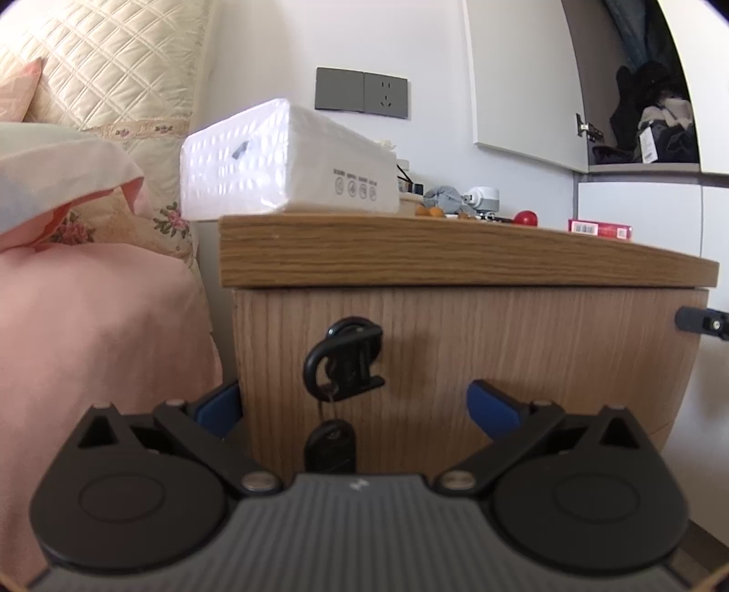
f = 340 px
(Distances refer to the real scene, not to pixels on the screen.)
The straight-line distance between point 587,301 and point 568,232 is 4.7 centimetres.
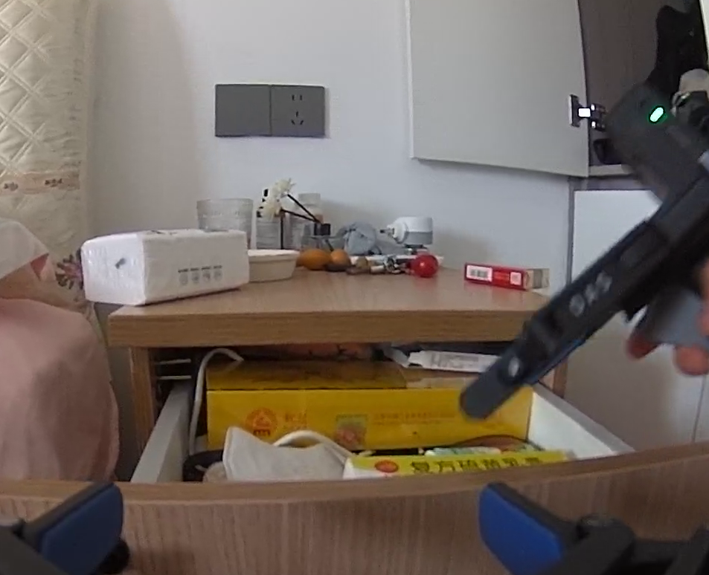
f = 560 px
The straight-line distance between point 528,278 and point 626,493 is 38.6 centimetres.
